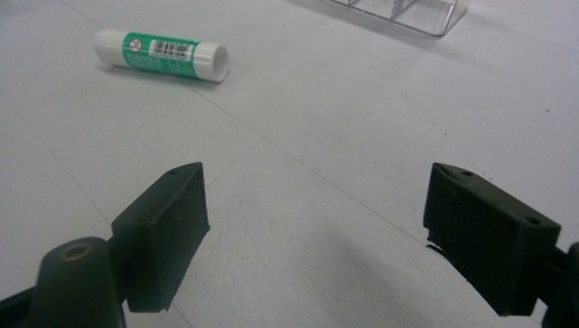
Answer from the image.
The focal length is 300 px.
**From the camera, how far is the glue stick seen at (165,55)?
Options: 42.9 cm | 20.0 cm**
20.0 cm

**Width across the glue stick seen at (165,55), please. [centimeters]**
2.4 cm

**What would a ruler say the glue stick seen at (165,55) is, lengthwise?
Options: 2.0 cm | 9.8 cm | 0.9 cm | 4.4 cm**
9.8 cm

